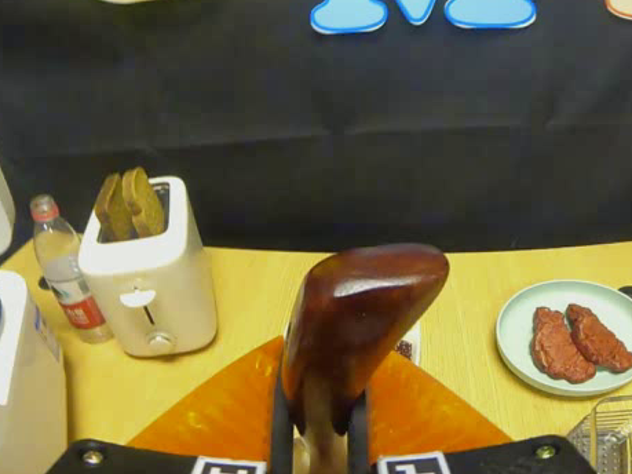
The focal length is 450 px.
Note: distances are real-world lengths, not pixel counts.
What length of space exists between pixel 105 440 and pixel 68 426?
5.2 centimetres

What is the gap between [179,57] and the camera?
591mm

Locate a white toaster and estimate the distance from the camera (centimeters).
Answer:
[149, 287], 42.4 centimeters

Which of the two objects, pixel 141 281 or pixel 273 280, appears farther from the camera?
pixel 273 280

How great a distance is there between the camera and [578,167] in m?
0.649

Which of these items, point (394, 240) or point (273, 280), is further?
point (394, 240)

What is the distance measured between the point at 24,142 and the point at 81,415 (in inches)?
22.46

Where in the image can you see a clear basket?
[627,437]

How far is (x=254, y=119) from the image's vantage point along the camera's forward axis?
2.134 feet

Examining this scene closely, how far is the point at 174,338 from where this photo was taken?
18.69 inches

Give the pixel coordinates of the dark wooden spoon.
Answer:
[360, 309]

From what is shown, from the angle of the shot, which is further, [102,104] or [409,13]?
[102,104]

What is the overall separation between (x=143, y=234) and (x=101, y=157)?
336mm

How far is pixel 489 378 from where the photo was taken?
1.436ft

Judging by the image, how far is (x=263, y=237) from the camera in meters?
0.774

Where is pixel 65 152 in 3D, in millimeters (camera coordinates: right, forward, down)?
(-449, 686, -152)

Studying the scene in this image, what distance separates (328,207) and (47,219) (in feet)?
1.470

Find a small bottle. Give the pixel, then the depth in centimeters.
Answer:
(59, 272), 43.0 centimeters

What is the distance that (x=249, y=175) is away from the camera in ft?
2.314

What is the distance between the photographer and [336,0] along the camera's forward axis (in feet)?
1.782

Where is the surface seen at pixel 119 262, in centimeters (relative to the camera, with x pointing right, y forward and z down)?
(-19.4, 41.0, 3.6)
